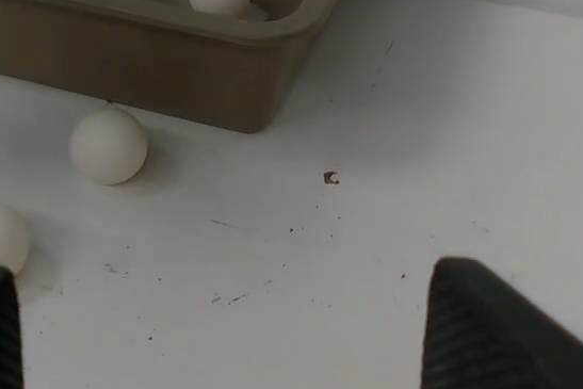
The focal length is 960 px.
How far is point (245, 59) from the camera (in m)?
0.491
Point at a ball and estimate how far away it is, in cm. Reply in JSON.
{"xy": [111, 133], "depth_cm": 50.0}
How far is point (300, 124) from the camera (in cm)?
55.5
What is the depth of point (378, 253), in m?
0.474
